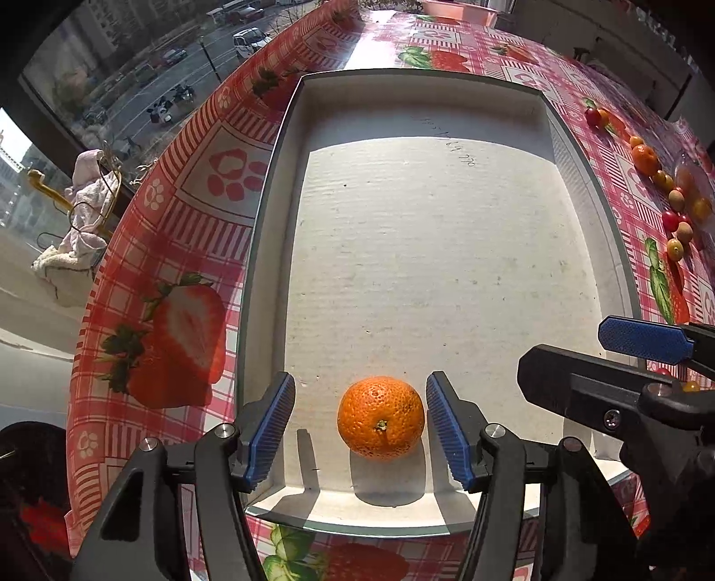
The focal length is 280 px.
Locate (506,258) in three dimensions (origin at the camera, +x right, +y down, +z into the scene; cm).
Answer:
(8.5, -2.8, 14.3)

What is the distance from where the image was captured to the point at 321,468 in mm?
124

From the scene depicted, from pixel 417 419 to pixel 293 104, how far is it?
0.209 meters

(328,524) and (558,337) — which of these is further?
(558,337)

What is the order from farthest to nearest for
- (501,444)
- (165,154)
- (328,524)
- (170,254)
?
1. (170,254)
2. (165,154)
3. (328,524)
4. (501,444)

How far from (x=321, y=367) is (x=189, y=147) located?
16.2cm

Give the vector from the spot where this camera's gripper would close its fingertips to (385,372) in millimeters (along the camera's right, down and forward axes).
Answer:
(13, -2, 3)

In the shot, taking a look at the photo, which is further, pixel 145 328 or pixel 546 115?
pixel 546 115

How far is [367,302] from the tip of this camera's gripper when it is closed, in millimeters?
39

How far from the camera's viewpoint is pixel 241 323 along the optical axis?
114 mm

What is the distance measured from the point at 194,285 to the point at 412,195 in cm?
14.5

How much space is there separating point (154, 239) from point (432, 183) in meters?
0.176

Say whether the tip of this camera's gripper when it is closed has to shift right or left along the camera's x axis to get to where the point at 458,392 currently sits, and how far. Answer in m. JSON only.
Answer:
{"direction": "right", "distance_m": 0.049}

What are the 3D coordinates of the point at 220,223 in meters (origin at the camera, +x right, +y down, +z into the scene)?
(-0.092, -0.054, 0.159)

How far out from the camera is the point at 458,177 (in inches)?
6.31

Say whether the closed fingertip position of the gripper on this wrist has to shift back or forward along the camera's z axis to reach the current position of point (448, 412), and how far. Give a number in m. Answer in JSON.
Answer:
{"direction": "back", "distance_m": 0.046}

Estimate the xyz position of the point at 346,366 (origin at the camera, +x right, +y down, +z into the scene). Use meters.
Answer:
(-0.007, 0.031, 0.137)

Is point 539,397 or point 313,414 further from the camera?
point 313,414

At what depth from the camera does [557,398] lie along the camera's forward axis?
0.221 feet

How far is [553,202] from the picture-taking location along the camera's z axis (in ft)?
0.495

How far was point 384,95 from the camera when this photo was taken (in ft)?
0.583

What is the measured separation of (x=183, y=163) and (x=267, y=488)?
0.646 feet

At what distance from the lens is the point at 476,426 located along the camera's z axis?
75 millimetres

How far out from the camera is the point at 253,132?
0.173 meters

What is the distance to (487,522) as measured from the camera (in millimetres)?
43

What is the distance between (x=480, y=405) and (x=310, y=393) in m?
0.087

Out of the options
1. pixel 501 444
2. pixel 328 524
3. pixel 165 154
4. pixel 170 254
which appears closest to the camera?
pixel 501 444
